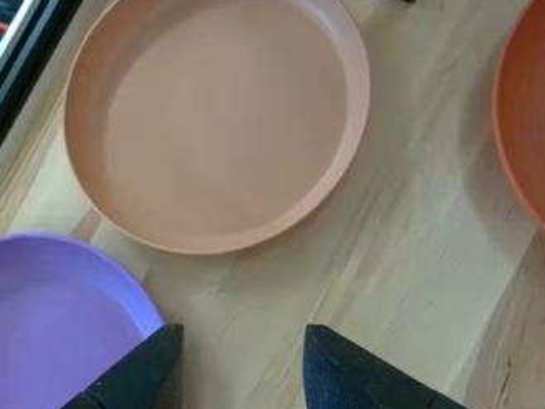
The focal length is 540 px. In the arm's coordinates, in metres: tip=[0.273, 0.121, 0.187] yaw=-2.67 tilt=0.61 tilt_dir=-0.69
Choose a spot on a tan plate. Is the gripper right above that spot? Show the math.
Tan plate: pixel (219, 86)
Where the gripper would land: (319, 361)
Offset right in the image ≈ -0.052 m
Offset up in the image ≈ 0.170 m
Image right, in the arm's axes = (cos(yaw), sin(yaw)) = (cos(-2.67), sin(-2.67)) = (-0.891, -0.454)
Image up, in the arm's axes = (-sin(yaw), cos(yaw)) = (0.454, -0.891)
Move = offset right * image right + offset up * image up = -0.052 * (-0.891, -0.454) + 0.170 * (0.454, -0.891) = (0.124, -0.128) m
Goal = tip + move = (0.273, 0.121) + (0.124, -0.128) = (0.397, -0.007) m
Length of the move = sqrt(0.124^2 + (-0.128)^2) = 0.178 m
Lined up (within 0.02 m)? 0.178 >= 0.02, so no
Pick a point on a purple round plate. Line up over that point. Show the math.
Purple round plate: pixel (30, 315)
Where the gripper would land: (319, 361)
Offset right in the image ≈ -0.178 m
Offset up in the image ≈ 0.030 m
Image right, in the arm's axes = (cos(yaw), sin(yaw)) = (cos(-2.67), sin(-2.67)) = (-0.891, -0.454)
Image up, in the arm's axes = (-sin(yaw), cos(yaw)) = (0.454, -0.891)
Move = offset right * image right + offset up * image up = -0.178 * (-0.891, -0.454) + 0.030 * (0.454, -0.891) = (0.172, 0.054) m
Goal = tip + move = (0.273, 0.121) + (0.172, 0.054) = (0.445, 0.175) m
Length of the move = sqrt(0.172^2 + 0.054^2) = 0.180 m
Lined up to begin with (within 0.02 m)? 0.180 >= 0.02, so no
